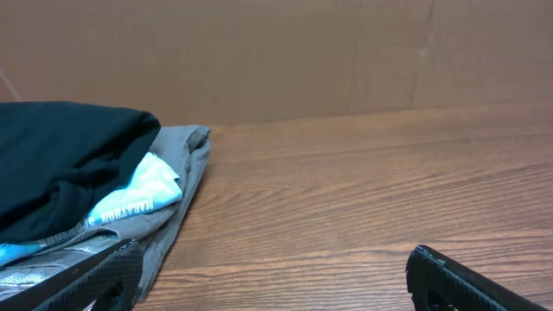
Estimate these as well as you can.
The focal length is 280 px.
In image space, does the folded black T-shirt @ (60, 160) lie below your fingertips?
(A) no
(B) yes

(A) no

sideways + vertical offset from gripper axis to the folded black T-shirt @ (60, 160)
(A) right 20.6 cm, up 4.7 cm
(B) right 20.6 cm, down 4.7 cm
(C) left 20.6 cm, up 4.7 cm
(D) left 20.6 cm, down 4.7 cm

(D) left 20.6 cm, down 4.7 cm

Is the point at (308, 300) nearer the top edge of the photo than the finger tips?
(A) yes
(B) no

(B) no

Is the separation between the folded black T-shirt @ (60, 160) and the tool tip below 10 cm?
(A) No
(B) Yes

(A) No

